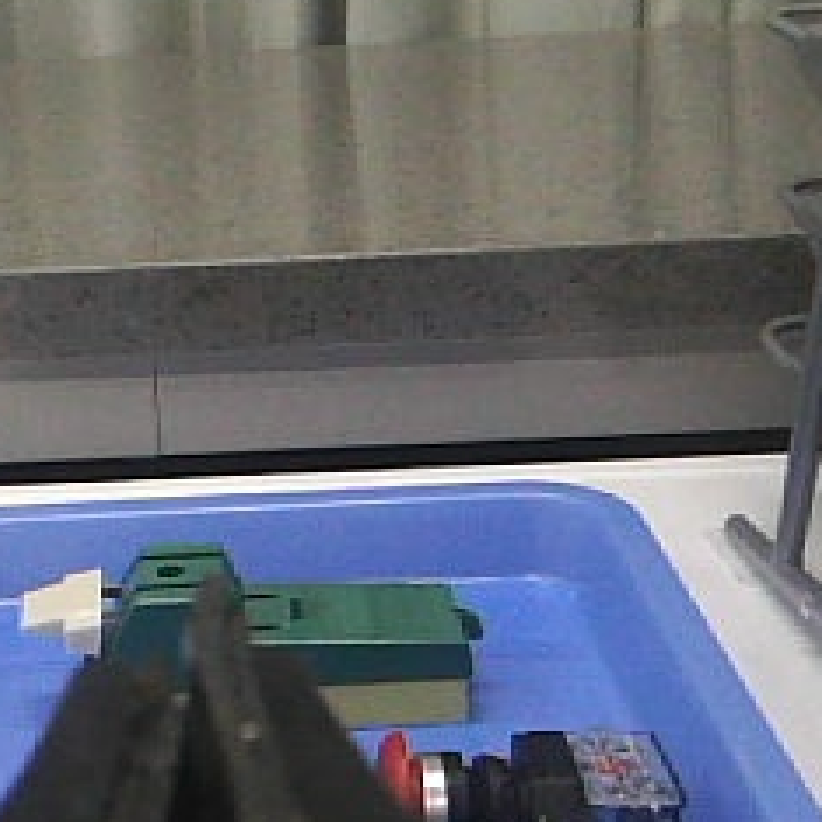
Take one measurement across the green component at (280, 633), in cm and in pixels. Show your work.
True span ≈ 10.8 cm
Edges: (119, 606), (471, 665)
Span in pixels = √((471 - 119)² + (665 - 606)²) = 357 px
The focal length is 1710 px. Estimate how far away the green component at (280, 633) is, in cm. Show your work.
Depth = focal length × true span / span in pixels = 1710 × 10.8 / 357 = 51.7 cm
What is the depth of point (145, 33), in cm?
125.5
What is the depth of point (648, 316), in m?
0.71
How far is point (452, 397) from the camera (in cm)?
72.9
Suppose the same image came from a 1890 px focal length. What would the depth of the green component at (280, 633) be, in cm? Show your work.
Depth = focal length × true span / span in pixels = 1890 × 10.8 / 357 = 57.2 cm
